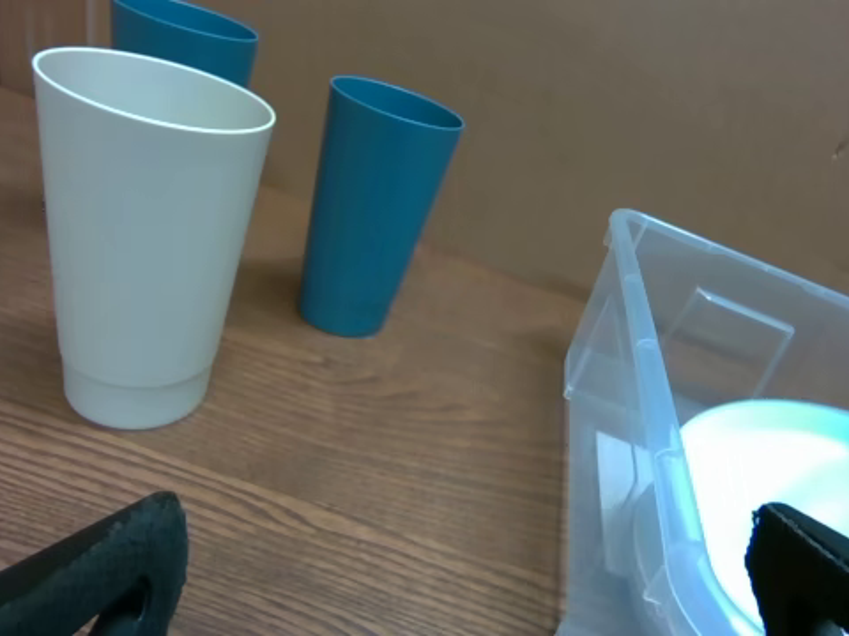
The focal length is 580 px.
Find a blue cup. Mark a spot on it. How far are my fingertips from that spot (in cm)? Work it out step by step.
Where the fingertips would meet: pixel (467, 522), depth ≈ 9.5 cm
Blue cup: pixel (393, 131), depth ≈ 33.7 cm
Ahead = object depth - fingertip depth = 33.7 - 9.5 = 24.2 cm
Right of the fingertips ≈ -4.6 cm
Down from the fingertips ≈ -14.4 cm
Straight-line distance = √(ahead² + right² + down²) = √(24.2² + (-4.6)² + (-14.4)²) = 28.5 cm
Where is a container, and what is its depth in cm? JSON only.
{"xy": [708, 333], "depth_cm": 49.4}
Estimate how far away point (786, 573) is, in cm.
8.5
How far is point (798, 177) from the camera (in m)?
0.548
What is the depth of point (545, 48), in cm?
51.6
